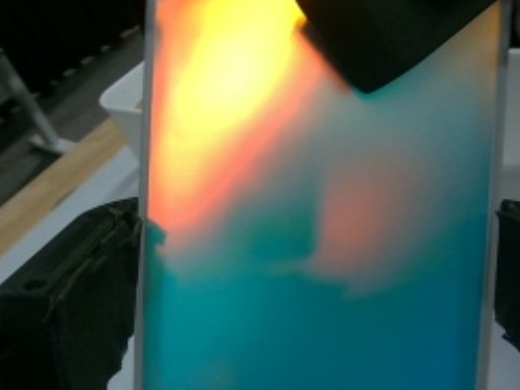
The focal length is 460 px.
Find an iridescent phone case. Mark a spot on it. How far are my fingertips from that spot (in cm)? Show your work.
Where the fingertips would meet: pixel (316, 238), depth ≈ 11.2 cm
Iridescent phone case: pixel (315, 183), depth ≈ 8.2 cm
Ahead = object depth − fingertip depth = 8.2 − 11.2 = -3.0 cm
Right of the fingertips ≈ -0.3 cm
Down from the fingertips ≈ -1.2 cm
Straight-line distance = √(ahead² + right² + down²) = √((-3.0)² + (-0.3)² + (-1.2)²) = 3.2 cm
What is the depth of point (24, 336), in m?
0.062
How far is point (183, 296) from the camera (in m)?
0.084
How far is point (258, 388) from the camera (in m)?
0.082
